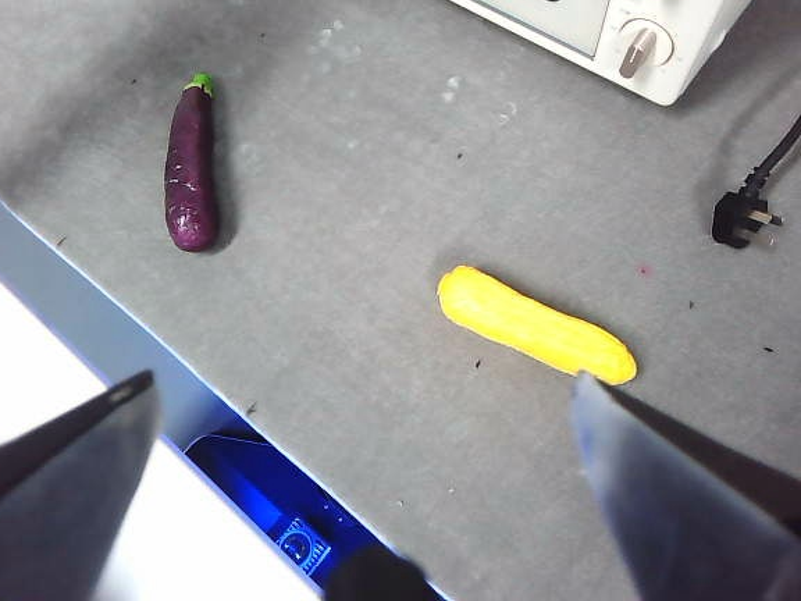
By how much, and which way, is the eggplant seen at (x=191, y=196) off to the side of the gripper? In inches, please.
5.1 inches to the left

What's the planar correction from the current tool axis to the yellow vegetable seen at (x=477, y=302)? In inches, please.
2.9 inches to the right; 3.8 inches down

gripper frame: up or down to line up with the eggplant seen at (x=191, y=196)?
down

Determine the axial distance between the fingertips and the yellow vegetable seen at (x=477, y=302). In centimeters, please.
25.5 centimeters

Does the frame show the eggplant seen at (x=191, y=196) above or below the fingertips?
above

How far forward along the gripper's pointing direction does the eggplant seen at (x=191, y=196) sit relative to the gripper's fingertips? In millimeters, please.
337 millimeters

